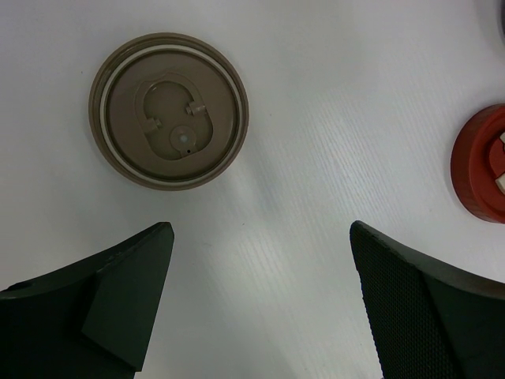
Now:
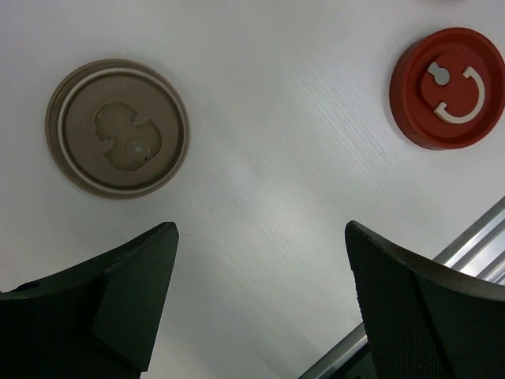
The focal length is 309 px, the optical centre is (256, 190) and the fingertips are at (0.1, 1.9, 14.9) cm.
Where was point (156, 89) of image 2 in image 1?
[222, 81]
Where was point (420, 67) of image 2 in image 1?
[493, 131]
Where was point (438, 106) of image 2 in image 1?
[501, 176]
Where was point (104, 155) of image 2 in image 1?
[145, 136]
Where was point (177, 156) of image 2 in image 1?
[224, 157]
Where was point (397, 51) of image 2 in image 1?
[470, 109]
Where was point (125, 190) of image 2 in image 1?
[157, 179]
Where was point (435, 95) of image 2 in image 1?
[501, 164]
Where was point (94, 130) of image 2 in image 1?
[142, 105]
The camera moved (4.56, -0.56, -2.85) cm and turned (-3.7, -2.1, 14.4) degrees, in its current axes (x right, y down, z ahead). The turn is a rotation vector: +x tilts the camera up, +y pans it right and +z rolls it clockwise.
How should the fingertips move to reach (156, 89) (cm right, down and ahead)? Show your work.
Match in image 1: (222, 81)
Lens distortion: small
With the camera's turn undone = (222, 81) rotated by (3.7, 2.1, -14.4) degrees = (204, 70)
Shift in x = 204 - 156 = 48 px
Pixels from centre = 204 - 256 = -52 px
Depth = (focal length * move right - pixels from centre * move ahead) / shift = (309 * 4.56 - (-52) * (-2.85)) / 48 = (1409.04 - 148.2) / 48 = 1260.84 / 48 = 26.3 cm
Right of the camera = (x - centre x) * depth / focal length = (156 - 256) * 26.3 / 309 = -8.5 cm
Down from the camera = (y - centre y) * depth / focal length = (89 - 190) * 26.3 / 309 = -8.6 cm
Offset = (right, down, depth) - fingertips = (-8.5, -8.6, 26.3) - (0.1, 1.9, 14.9) = (-8.6, -10.5, 11.4) cm
Would the fingertips close on that exact spot? no
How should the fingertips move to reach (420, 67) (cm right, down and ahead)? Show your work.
Match in image 1: (493, 131)
Lens distortion: small
With the camera's turn undone = (493, 131) rotated by (3.7, 2.1, -14.4) degrees = (491, 46)
Shift in x = 491 - 420 = 71 px
Pixels from centre = 491 - 256 = 235 px
Depth = (focal length * move right - pixels from centre * move ahead) / shift = (309 * 4.56 - 235 * (-2.85)) / 71 = (1409.04 - (-669.75)) / 71 = 2078.79 / 71 = 29.3 cm
Right of the camera: about 15.7 cm
Down from the camera: about -11.8 cm
Offset = (right, down, depth) - fingertips = (15.7, -11.8, 29.3) - (0.1, 1.9, 14.9) = (15.6, -13.7, 14.4) cm
Would the fingertips close on that exact spot? no
